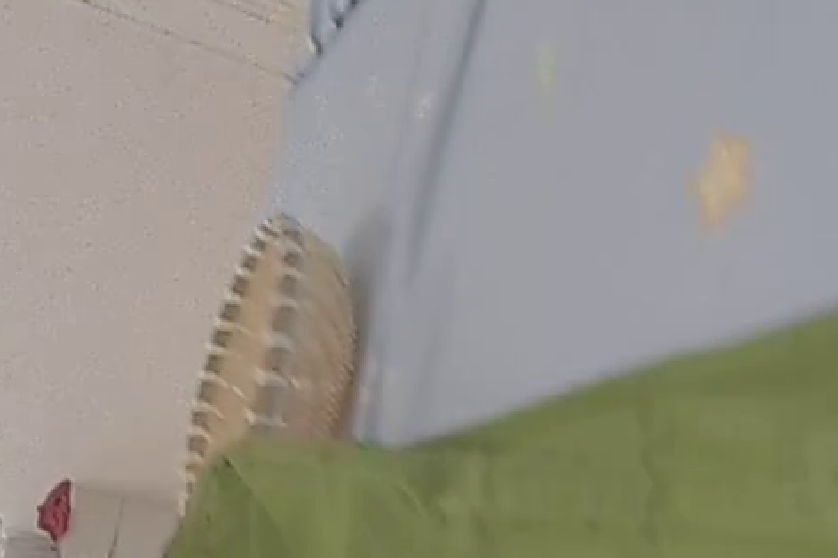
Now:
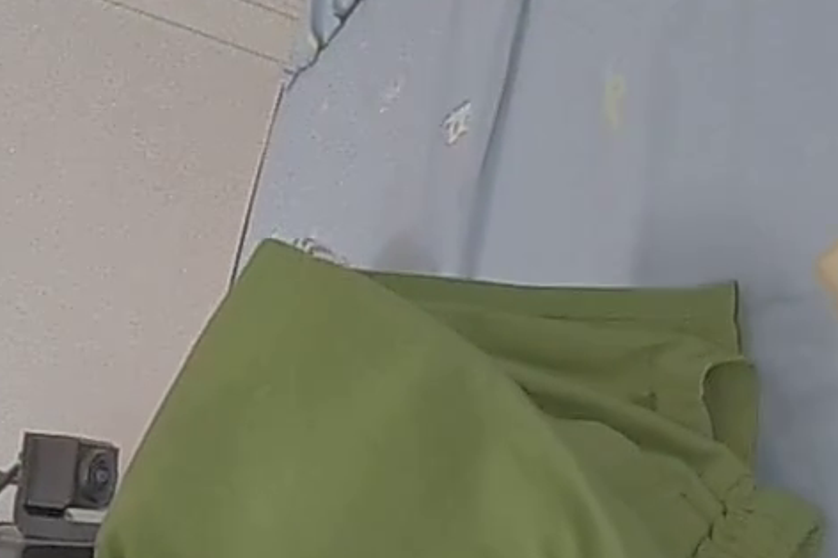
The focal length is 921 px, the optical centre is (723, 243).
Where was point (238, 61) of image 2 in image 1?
[255, 78]
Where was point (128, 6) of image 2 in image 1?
[147, 23]
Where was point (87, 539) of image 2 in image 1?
moved
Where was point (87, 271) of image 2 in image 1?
[106, 282]
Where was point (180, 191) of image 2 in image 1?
[197, 205]
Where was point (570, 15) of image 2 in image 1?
out of view
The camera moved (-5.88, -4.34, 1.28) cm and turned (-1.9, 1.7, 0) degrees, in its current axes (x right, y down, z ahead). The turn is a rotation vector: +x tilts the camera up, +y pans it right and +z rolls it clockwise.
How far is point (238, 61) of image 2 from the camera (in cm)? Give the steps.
Same point in image 1: (255, 78)
Lens distortion: too large to triangulate
Estimated depth ~ 242.8 cm
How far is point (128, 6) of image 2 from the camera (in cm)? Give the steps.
Same point in image 1: (147, 23)
Lens distortion: too large to triangulate
Estimated depth ~ 216.9 cm
